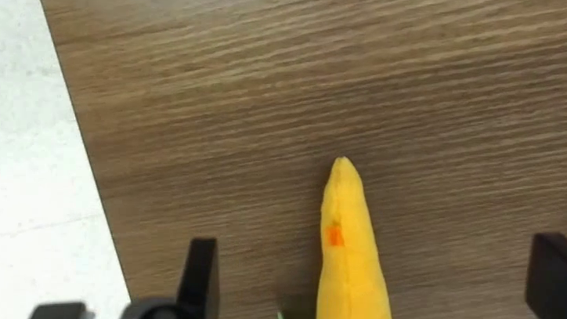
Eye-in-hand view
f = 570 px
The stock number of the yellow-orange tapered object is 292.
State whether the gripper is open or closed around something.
Open
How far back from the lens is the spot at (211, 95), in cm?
approximately 30.6 cm
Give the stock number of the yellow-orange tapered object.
The stock number of the yellow-orange tapered object is 292.
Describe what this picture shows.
A yellow-orange tapered object with a small orange patch lies on a brown wood-grain surface, with a white surface at the left and dark gripper parts at the lower edges.
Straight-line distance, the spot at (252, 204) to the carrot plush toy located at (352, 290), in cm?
approximately 7.8 cm
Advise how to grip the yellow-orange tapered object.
Gently, across its narrow width
